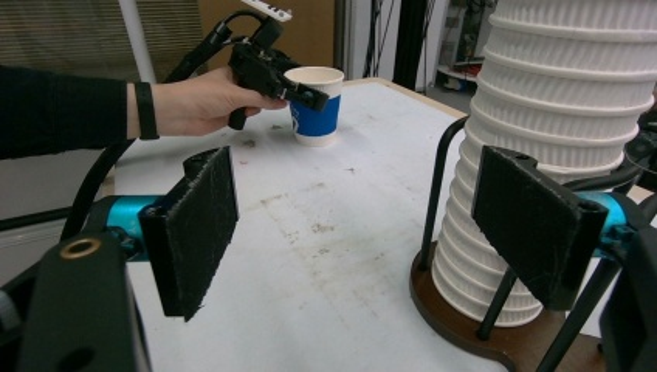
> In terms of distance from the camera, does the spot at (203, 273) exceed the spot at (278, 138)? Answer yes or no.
no
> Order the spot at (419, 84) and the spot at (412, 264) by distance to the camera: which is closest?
The spot at (412, 264) is closer.
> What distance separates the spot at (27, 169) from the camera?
176.1 centimeters or so.
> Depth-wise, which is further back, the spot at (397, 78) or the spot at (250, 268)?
The spot at (397, 78) lies farther out.
